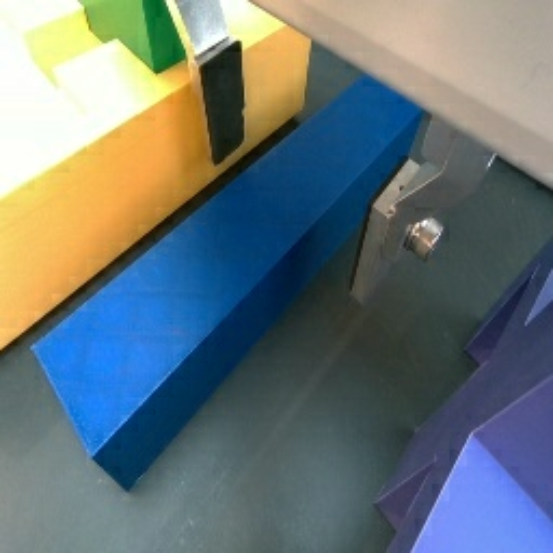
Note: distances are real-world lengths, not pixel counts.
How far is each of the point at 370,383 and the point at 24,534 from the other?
0.451 feet

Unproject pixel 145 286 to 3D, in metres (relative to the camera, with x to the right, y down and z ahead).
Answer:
(-0.045, 0.003, 0.121)

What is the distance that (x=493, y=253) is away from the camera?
189mm

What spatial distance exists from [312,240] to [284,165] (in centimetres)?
3.0

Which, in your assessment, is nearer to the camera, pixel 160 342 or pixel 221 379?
pixel 160 342

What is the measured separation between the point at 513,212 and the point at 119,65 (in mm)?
229

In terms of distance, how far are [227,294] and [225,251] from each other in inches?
0.59

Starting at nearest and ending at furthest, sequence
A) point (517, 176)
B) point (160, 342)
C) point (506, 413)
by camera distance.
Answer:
1. point (506, 413)
2. point (160, 342)
3. point (517, 176)

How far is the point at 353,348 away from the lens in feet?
0.515

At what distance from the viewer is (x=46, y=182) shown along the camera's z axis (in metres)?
0.124

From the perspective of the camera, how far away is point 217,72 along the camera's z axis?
15.7cm

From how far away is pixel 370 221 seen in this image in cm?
11.7

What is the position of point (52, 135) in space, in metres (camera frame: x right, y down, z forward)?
(-0.084, -0.041, 0.130)

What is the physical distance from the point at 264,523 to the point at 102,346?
0.243 feet

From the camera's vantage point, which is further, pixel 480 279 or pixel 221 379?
pixel 480 279

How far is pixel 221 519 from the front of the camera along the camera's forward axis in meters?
0.122

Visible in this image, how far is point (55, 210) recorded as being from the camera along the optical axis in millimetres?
131

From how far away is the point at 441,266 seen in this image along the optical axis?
0.182 meters

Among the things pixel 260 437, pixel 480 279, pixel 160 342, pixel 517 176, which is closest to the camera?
pixel 160 342

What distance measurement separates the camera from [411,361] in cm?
15.6

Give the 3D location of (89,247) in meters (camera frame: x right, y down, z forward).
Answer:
(-0.082, -0.010, 0.152)
